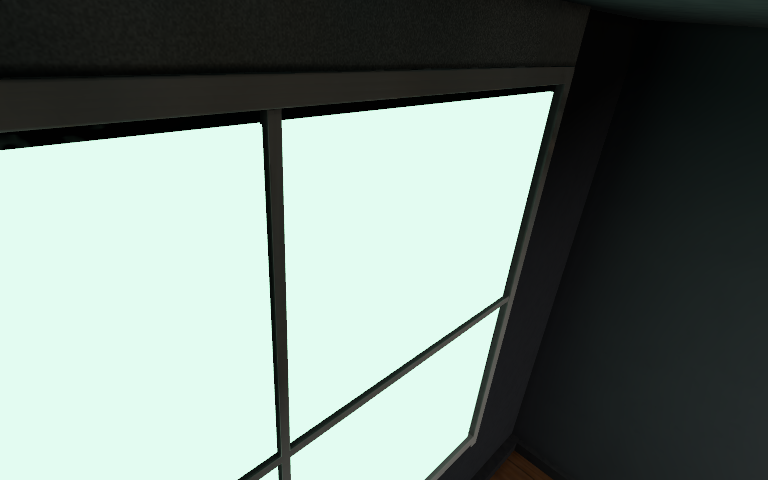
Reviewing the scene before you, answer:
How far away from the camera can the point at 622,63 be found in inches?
82.58

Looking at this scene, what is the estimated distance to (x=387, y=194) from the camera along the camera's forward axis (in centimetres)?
110.5

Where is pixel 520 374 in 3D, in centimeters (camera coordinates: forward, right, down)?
(292.3, 92.3, 90.9)

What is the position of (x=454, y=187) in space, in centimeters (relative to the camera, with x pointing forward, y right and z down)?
(132.2, 21.6, -16.1)

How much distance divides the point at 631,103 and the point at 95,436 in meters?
2.515

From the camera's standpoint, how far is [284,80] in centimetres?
74.9

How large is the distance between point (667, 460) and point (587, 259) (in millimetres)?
1293

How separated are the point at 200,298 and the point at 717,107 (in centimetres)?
230.9

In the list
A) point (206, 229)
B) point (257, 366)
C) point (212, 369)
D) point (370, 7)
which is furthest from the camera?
point (257, 366)

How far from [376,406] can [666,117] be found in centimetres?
193.9

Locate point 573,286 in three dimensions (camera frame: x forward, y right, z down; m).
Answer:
(2.703, 1.185, 0.291)

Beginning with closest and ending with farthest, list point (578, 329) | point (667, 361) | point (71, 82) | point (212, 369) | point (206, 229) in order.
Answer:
point (71, 82), point (206, 229), point (212, 369), point (667, 361), point (578, 329)

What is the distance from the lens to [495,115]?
1334 millimetres

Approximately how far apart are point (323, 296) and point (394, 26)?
635 mm

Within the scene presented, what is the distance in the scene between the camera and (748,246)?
2032 mm

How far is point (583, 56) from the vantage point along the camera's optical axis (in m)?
1.757

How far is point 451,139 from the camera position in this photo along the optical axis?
1215 mm

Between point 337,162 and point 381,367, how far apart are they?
0.762m

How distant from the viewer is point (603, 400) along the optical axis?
2.774 metres

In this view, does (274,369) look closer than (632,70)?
Yes

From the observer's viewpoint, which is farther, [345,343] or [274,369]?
[345,343]

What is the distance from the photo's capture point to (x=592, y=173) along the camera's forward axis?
240.4 cm
